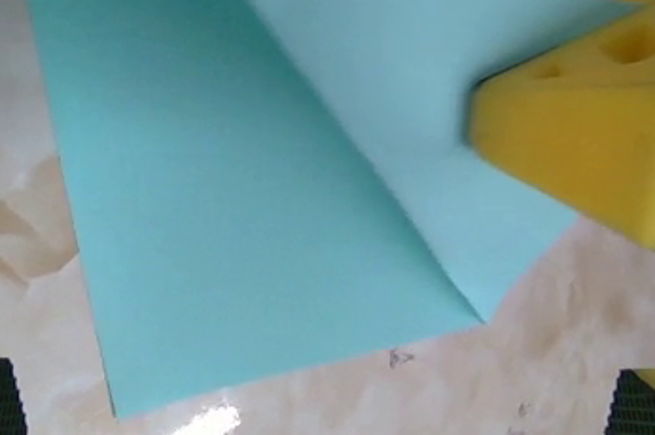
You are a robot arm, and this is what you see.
What distance lies between the paper at [209, 180] and the tips of the gripper (cm)? A rough figure will do. Leave out the unit. Answer: 12
